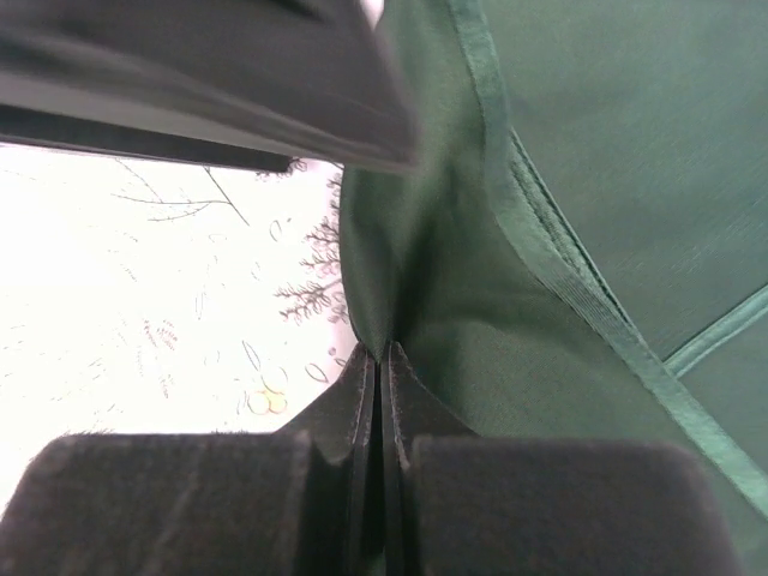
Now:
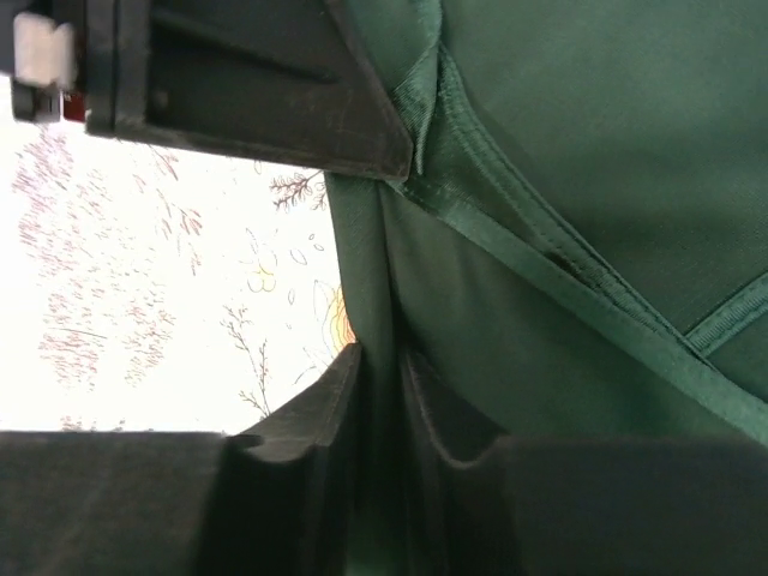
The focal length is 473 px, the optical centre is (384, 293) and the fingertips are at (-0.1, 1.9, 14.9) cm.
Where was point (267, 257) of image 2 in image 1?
[273, 374]
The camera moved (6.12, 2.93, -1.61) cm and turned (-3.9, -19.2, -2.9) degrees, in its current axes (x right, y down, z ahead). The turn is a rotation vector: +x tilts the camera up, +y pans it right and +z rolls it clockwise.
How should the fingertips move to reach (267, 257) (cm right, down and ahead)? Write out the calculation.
Match in image 1: (273, 374)
Lens distortion: small
With the camera's turn undone = (273, 374) rotated by (3.9, 19.2, 2.9) degrees = (431, 338)
Shift in x = 431 - 267 = 164 px
Pixels from centre = 431 - 384 = 47 px
Depth = (focal length · move right - pixels from centre · move ahead) / shift = (473 · 6.12 - 47 · (-1.61)) / 164 = (2894.76 - (-75.67)) / 164 = 2970.43 / 164 = 18.1 cm
Right of the camera = (x - centre x) · depth / focal length = (267 - 384) · 18.1 / 473 = -4.5 cm
Down from the camera = (y - centre y) · depth / focal length = (257 - 293) · 18.1 / 473 = -1.4 cm
From the fingertips = (right, down, depth) - fingertips = (-4.5, -1.4, 18.1) - (-0.1, 1.9, 14.9) = (-4.4, -3.3, 3.2) cm
Between the fingers? no
